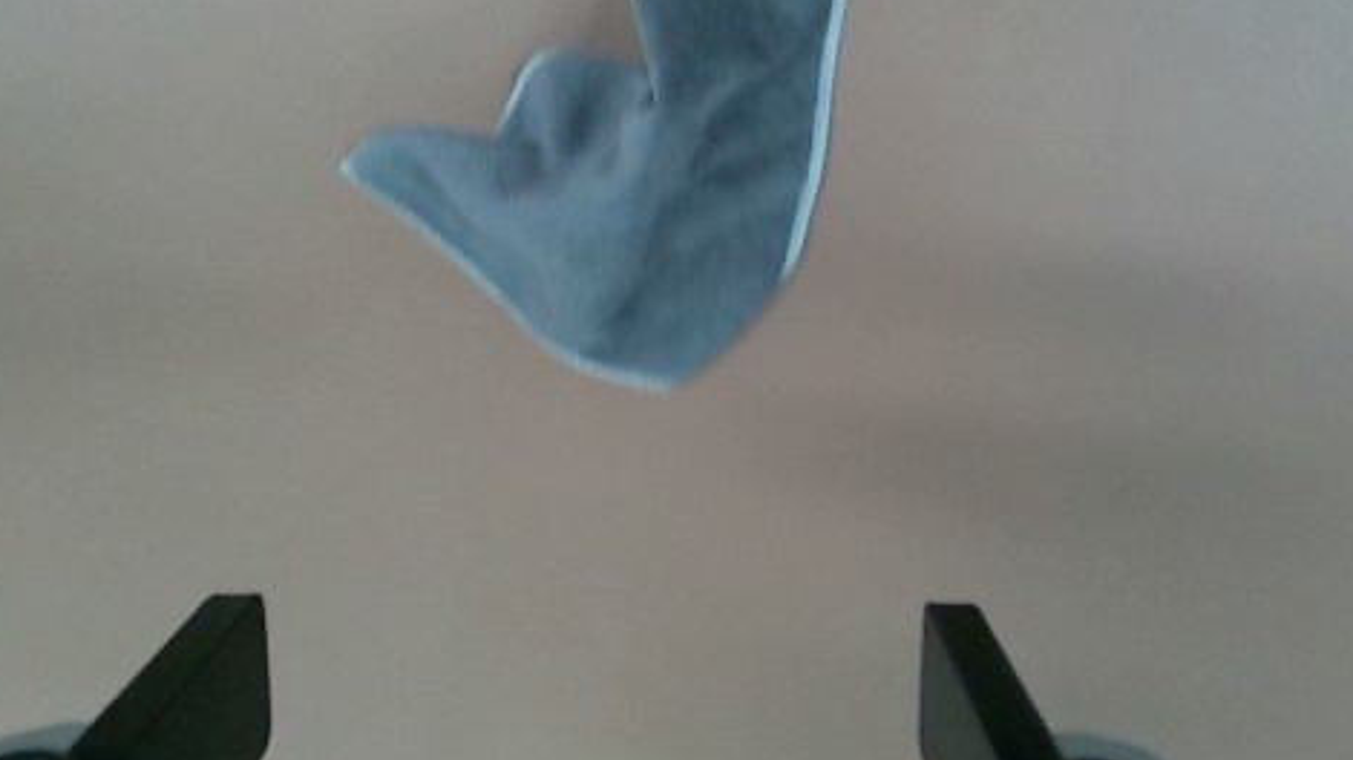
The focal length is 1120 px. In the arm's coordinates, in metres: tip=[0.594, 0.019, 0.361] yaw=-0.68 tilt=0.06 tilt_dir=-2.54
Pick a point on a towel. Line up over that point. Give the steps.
Towel: pixel (629, 214)
Spot straight below the gripper: (659, 220)
Offset right in the picture ~ -0.012 m
Offset up in the picture ~ 0.007 m
Picture right, in the arm's axes = (cos(yaw), sin(yaw)) = (cos(-0.68), sin(-0.68)) = (0.778, -0.629)
Picture up, in the arm's axes = (-sin(yaw), cos(yaw)) = (0.629, 0.778)
Move = offset right * picture right + offset up * picture up = -0.012 * (0.778, -0.629) + 0.007 * (0.629, 0.778) = (-0.005, 0.013) m
Goal = tip + move = (0.594, 0.019) + (-0.005, 0.013) = (0.589, 0.032) m
Distance to move = sqrt((-0.005)**2 + 0.013**2) = 0.014 m
Lined up before moving (within 0.02 m)? 0.014 < 0.02, so yes
